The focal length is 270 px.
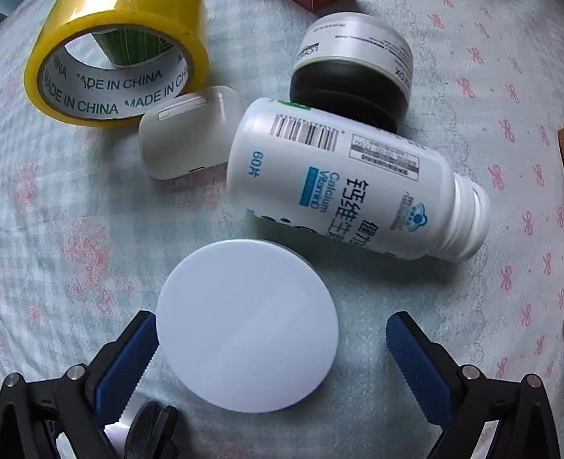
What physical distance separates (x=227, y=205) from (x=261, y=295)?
0.059 metres

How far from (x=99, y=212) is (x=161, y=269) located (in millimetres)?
59

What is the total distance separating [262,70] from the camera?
0.431 feet

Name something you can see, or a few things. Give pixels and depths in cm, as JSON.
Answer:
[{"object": "upright white-lidded jar", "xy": [247, 324], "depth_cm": 8.5}]

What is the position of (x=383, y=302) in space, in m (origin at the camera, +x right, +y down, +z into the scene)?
(0.050, 0.035, 0.121)

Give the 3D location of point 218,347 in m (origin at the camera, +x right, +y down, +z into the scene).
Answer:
(-0.022, 0.041, 0.085)

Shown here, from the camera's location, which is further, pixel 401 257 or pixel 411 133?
pixel 411 133

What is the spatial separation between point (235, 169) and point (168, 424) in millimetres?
143

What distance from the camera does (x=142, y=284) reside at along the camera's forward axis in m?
0.133

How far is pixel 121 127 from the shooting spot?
0.454ft

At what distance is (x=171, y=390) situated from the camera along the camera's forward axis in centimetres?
13.0

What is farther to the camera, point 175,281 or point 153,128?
point 153,128

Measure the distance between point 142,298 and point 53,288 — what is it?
0.092m

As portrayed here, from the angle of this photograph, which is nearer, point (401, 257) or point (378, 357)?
point (401, 257)

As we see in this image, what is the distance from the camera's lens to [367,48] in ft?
0.275

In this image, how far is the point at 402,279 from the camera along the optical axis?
0.394 feet

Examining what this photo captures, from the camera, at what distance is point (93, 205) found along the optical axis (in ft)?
0.456

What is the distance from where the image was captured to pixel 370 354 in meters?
0.120
